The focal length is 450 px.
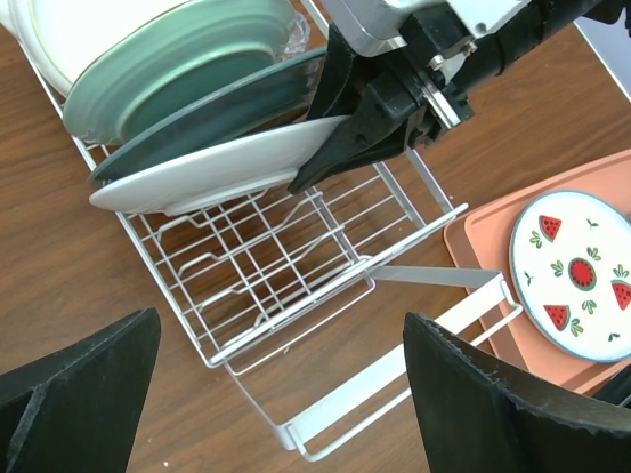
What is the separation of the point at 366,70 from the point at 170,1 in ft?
0.829

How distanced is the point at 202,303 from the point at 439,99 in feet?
1.050

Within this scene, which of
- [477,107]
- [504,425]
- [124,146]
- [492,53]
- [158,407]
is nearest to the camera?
[504,425]

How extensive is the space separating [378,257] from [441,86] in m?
0.174

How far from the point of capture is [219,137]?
27.5 centimetres

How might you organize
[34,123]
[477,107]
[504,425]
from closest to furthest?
1. [504,425]
2. [34,123]
3. [477,107]

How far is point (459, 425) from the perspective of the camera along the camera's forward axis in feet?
0.312

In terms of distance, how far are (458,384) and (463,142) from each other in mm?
537

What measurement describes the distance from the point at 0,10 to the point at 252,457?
1.433ft

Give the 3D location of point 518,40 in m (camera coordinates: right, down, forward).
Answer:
(0.099, -0.095, 0.218)

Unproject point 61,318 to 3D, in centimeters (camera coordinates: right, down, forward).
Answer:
(-24.0, 7.7, 40.9)

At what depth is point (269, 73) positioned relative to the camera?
241 millimetres

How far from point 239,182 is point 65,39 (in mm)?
223

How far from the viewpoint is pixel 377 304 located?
49.1cm

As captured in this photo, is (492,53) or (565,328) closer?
(492,53)

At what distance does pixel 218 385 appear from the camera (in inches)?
16.80

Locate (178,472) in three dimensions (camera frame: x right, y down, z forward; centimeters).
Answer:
(-12.5, 21.6, 39.7)

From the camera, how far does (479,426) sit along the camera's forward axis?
85mm

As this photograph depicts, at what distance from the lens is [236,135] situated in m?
0.281

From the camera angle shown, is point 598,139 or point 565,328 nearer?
point 565,328

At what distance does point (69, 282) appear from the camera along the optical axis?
42.0 cm

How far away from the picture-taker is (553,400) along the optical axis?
7.6cm

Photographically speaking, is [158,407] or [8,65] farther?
[8,65]
